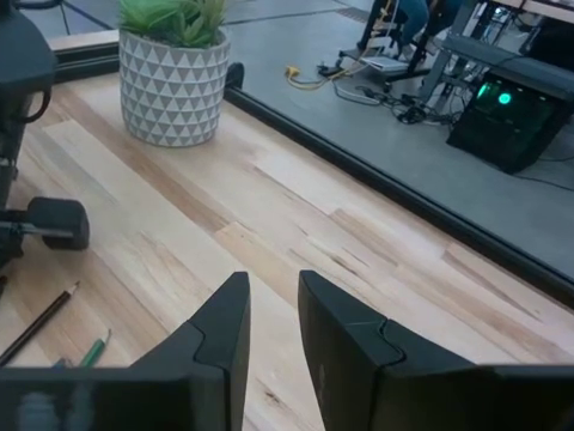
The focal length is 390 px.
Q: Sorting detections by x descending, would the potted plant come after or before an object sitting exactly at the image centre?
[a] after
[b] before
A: a
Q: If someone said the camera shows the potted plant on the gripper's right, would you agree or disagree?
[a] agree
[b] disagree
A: b
